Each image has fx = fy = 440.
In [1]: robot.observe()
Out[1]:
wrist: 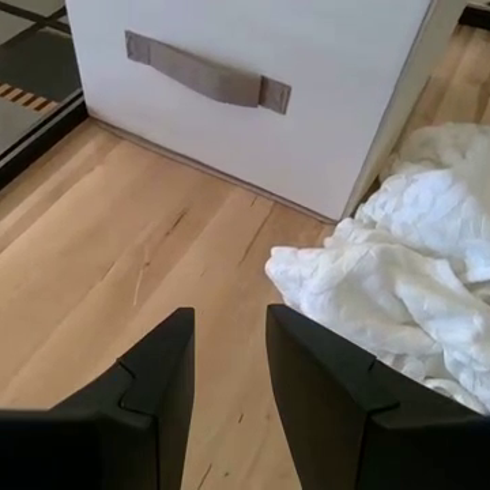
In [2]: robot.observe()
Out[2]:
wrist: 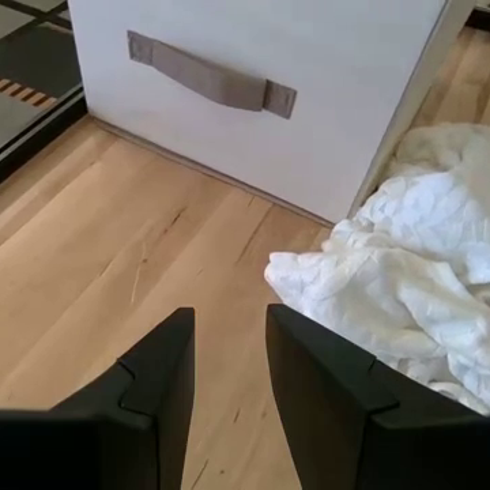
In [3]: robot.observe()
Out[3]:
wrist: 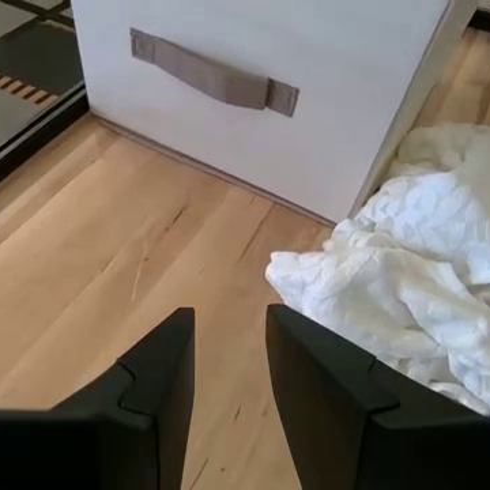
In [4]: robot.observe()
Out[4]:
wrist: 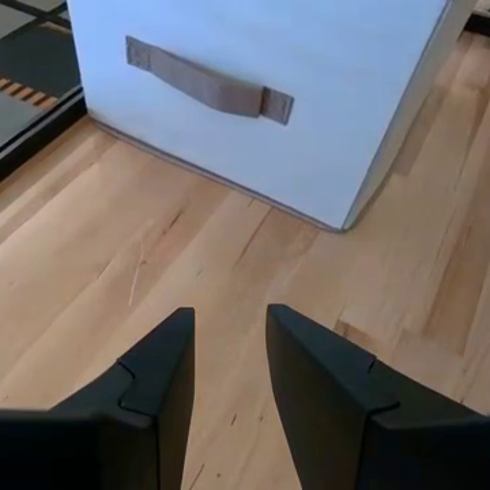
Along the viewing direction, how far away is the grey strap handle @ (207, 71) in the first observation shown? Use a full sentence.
Looking through the camera, the grey strap handle @ (207, 71) in the first observation shown is about 0.325m away.
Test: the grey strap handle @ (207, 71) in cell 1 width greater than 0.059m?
No
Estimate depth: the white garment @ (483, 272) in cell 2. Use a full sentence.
The white garment @ (483, 272) in cell 2 appears at a camera distance of 0.268m.
